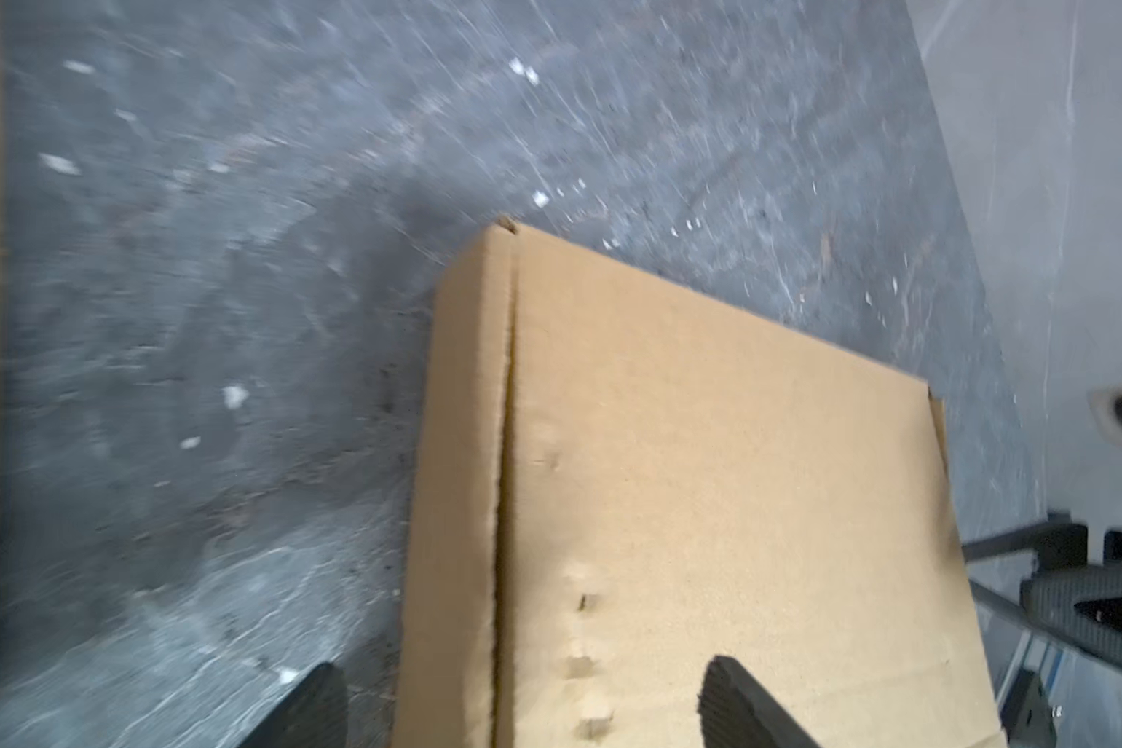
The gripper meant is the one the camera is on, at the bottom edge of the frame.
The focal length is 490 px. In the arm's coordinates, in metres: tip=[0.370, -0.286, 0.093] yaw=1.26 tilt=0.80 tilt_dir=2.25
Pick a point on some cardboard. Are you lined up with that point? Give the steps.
Cardboard: at (684, 483)
Spot straight below the gripper: (463, 658)
Offset right in the picture ≈ 0.072 m
Offset up in the picture ≈ 0.040 m
Picture right, in the arm's axes = (cos(yaw), sin(yaw)) = (cos(1.26), sin(1.26)) = (0.306, 0.952)
Picture up, in the arm's axes = (-sin(yaw), cos(yaw)) = (-0.952, 0.306)
Move = offset right · picture right + offset up · picture up = 0.072 · (0.306, 0.952) + 0.040 · (-0.952, 0.306) = (-0.016, 0.081) m
Target = tip + move = (0.370, -0.286) + (-0.016, 0.081) = (0.354, -0.205) m
Length of the move = √((-0.016)² + 0.081²) = 0.083 m
Lined up (within 0.02 m)? 0.083 ≥ 0.02, so no
